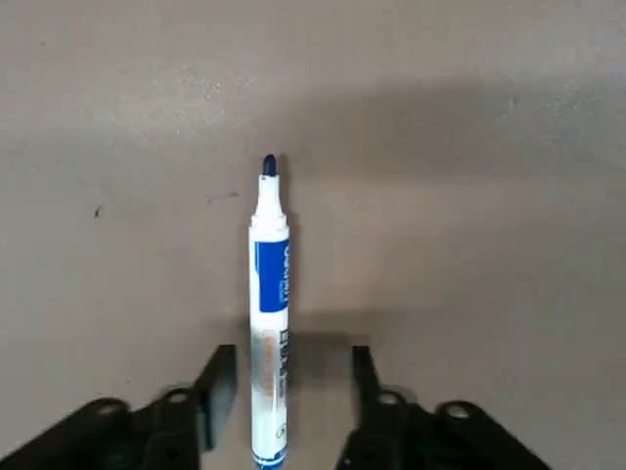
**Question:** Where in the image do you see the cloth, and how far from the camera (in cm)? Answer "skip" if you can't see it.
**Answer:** skip

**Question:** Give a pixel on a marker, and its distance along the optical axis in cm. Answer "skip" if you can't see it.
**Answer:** (x=271, y=314), 14 centimetres

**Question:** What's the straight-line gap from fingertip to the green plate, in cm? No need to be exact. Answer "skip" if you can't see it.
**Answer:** skip

